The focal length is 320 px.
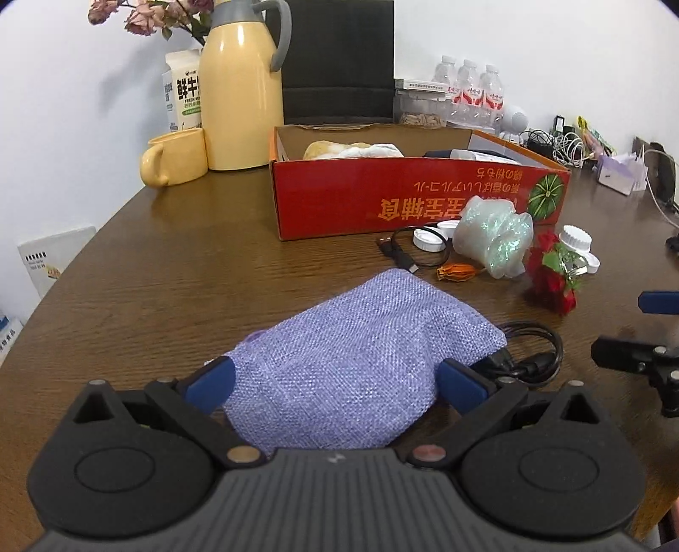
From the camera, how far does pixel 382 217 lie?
272 millimetres

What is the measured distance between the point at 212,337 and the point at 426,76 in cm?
75.2

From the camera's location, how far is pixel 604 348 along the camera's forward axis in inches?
5.14

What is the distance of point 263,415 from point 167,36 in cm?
62.1

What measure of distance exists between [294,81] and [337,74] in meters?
0.084

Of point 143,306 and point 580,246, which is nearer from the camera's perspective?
point 143,306

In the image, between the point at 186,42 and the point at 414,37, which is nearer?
the point at 186,42

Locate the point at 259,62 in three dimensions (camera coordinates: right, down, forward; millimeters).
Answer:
(-117, -332, 381)

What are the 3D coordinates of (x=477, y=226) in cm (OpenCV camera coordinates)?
(10.1, -4.1, 21.1)

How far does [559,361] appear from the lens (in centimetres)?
15.0

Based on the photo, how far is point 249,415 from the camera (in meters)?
0.123

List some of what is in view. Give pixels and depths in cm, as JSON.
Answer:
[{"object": "red box", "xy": [407, 200], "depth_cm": 26.4}, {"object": "purple pouch", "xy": [361, 365], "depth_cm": 13.5}]

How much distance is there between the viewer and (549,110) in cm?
67.7

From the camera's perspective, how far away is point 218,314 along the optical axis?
0.198 m

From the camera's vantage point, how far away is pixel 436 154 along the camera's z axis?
400mm

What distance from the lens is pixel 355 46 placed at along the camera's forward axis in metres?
0.487

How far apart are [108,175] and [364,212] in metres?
0.773

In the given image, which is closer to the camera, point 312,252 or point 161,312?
point 161,312
